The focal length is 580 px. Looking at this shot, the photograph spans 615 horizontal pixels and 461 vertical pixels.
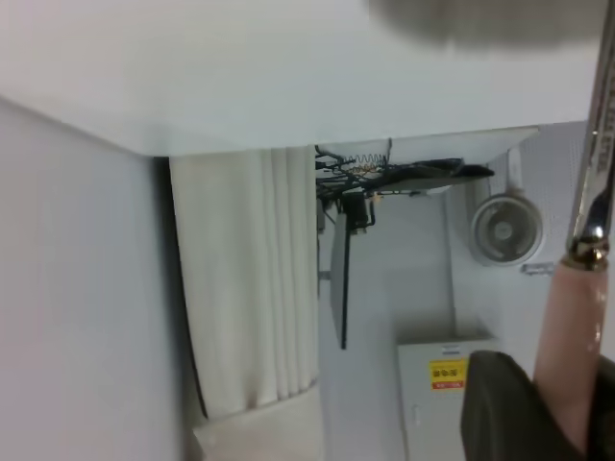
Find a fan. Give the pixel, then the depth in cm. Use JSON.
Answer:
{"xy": [506, 229], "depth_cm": 258.2}

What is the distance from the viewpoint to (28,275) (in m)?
0.449

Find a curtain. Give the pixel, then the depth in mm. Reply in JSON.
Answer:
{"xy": [250, 287], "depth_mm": 709}

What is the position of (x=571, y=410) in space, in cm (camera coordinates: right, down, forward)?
(5.2, 3.4, 11.4)

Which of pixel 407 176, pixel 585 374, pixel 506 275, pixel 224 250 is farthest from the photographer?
pixel 506 275

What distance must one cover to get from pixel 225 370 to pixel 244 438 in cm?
9.5

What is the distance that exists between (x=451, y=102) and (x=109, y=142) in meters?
0.338

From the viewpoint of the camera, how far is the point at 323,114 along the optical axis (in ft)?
1.777

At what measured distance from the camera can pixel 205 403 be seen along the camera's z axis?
72.8 centimetres

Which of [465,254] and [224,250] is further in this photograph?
[465,254]

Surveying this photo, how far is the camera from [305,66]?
40.2cm

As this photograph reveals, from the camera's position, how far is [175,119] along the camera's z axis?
519mm

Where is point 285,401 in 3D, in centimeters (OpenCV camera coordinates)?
(-2.1, 21.4, 75.2)

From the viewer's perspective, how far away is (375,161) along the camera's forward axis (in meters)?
1.402

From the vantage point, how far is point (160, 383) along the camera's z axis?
2.320ft

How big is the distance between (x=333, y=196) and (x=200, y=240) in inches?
54.40

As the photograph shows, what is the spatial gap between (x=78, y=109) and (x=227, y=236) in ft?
0.872

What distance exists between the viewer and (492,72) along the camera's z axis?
0.444m

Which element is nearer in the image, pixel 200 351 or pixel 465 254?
pixel 200 351
